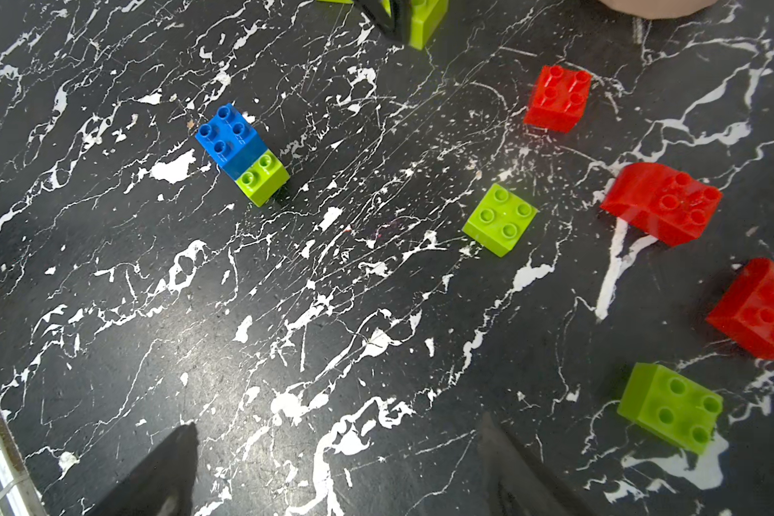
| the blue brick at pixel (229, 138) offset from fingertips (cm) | left: 7.3, up: 5.2, forward: 16.0 |
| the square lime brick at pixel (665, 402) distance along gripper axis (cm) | 6.7 |
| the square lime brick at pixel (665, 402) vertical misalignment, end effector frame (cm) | down: 6.0 |
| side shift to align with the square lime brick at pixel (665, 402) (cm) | right: 17.4 |
